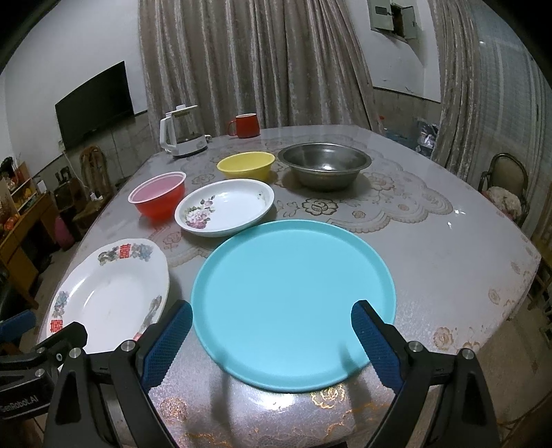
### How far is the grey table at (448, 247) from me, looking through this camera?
roughly 22.5 centimeters

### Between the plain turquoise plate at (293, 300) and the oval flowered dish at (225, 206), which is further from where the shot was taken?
the oval flowered dish

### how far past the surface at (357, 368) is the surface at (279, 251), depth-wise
roughly 11.1 centimeters

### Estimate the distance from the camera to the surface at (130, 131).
roughly 152.3 centimeters

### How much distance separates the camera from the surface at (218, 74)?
roughly 135.6 centimeters

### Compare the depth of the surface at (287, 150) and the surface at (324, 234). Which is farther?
the surface at (287, 150)

